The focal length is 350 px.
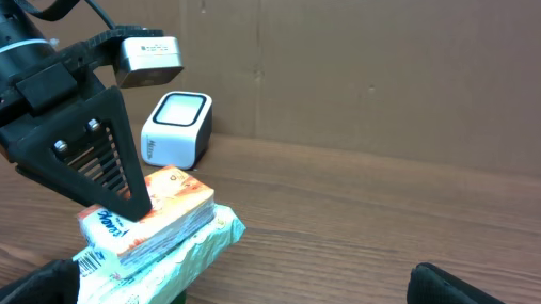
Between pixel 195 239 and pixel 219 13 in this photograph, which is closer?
pixel 195 239

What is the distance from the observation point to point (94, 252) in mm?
191

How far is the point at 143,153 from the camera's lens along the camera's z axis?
0.519m

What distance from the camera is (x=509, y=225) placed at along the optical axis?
1.474 ft

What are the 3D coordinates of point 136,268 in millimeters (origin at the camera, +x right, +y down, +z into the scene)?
(-76, 66, 189)

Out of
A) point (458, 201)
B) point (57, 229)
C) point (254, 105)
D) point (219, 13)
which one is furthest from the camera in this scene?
point (254, 105)

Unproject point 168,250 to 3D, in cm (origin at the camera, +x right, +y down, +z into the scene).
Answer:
(-6.2, 6.0, 20.6)

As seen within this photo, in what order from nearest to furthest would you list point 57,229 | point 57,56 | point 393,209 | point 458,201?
point 57,56 → point 57,229 → point 393,209 → point 458,201

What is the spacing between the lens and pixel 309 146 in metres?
0.632

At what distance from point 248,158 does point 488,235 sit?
342 mm

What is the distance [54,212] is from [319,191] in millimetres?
346

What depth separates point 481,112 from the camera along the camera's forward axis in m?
0.551

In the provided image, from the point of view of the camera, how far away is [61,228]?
38.0 centimetres

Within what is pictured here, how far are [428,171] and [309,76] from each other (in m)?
0.244

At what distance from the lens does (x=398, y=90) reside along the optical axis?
0.564 m

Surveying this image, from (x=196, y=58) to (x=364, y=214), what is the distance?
39.2 cm

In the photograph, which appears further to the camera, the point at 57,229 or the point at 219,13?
the point at 219,13

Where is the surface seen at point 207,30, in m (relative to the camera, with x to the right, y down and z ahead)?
(-0.110, -0.211, 0.593)

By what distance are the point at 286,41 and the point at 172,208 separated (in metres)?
0.429

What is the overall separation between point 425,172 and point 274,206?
0.267 m

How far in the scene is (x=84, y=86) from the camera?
0.194 m

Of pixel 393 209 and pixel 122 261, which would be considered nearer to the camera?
pixel 122 261

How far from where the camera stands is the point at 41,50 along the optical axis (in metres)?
0.193
